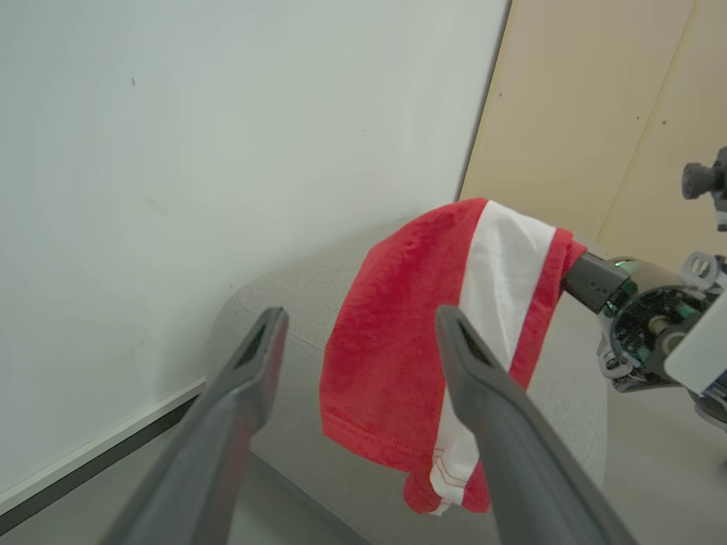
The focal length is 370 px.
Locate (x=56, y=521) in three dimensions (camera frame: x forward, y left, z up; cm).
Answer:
(51.4, 47.7, -38.6)

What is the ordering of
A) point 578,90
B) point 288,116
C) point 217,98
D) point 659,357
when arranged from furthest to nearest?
point 578,90
point 288,116
point 217,98
point 659,357

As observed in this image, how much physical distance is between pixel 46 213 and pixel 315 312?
355 millimetres

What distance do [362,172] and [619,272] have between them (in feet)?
2.828

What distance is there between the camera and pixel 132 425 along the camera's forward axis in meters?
0.611

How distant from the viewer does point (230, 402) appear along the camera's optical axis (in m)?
0.074

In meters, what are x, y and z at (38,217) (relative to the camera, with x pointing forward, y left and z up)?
(0.414, 0.384, 0.066)

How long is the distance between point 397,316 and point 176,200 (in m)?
0.477

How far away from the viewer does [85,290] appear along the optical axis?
486mm

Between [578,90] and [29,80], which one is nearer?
[29,80]

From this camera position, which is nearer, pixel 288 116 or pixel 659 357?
pixel 659 357

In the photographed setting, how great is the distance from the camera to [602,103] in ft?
4.390

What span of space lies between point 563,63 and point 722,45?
460 mm

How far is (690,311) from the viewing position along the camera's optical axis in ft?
0.577

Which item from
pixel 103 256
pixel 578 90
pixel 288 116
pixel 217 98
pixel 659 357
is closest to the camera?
pixel 659 357

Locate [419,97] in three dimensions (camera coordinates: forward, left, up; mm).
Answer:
(1135, -169, 530)

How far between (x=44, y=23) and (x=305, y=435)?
21.94 inches

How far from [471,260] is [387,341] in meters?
0.072

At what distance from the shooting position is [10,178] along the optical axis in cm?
38.1

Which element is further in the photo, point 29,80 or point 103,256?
point 103,256

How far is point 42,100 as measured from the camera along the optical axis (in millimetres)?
387

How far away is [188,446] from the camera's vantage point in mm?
63

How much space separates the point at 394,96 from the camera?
3.339 feet
